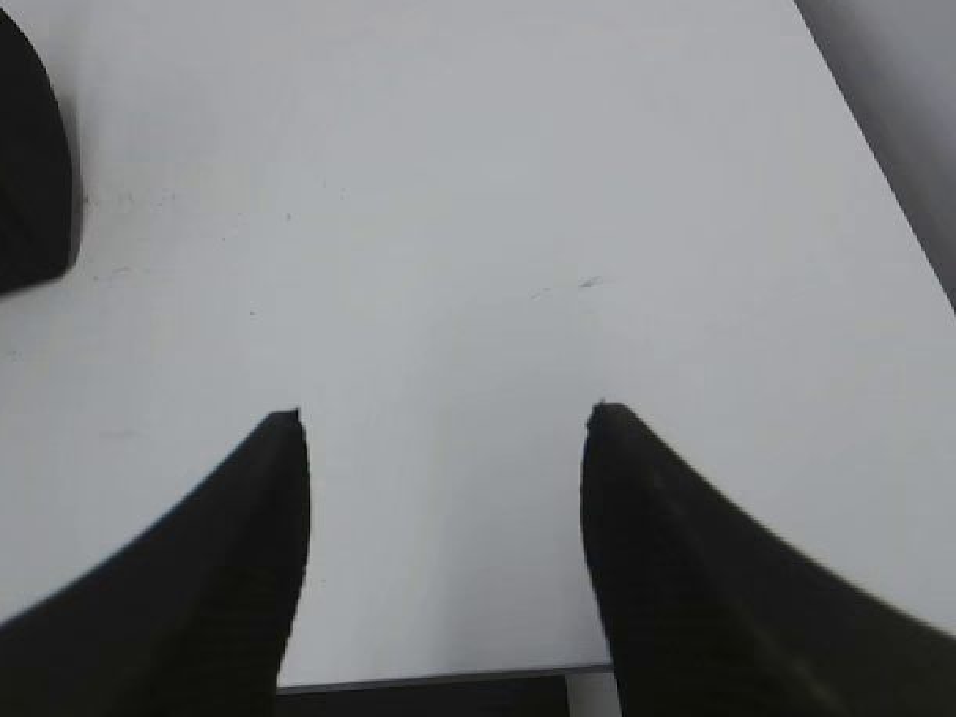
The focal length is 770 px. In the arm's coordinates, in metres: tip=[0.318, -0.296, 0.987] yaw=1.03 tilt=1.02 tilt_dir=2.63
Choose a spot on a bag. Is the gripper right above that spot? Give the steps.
Bag: at (3, 167)
Going straight down, the gripper lands at: (468, 678)
Error right in the picture ≈ -0.206 m
Error up in the picture ≈ 0.210 m
Picture right, in the arm's axes = (cos(yaw), sin(yaw)) = (cos(1.03), sin(1.03)) = (0.515, 0.857)
Picture up, in the arm's axes = (-sin(yaw), cos(yaw)) = (-0.857, 0.515)
Move = error right * picture right + error up * picture up = -0.206 * (0.515, 0.857) + 0.210 * (-0.857, 0.515) = (-0.286, -0.068) m
Goal = tip + move = (0.318, -0.296) + (-0.286, -0.068) = (0.032, -0.364) m
Length of the move = sqrt((-0.286)^2 + (-0.068)^2) = 0.294 m
Lined up (within 0.02 m)? 0.294 >= 0.02, so no
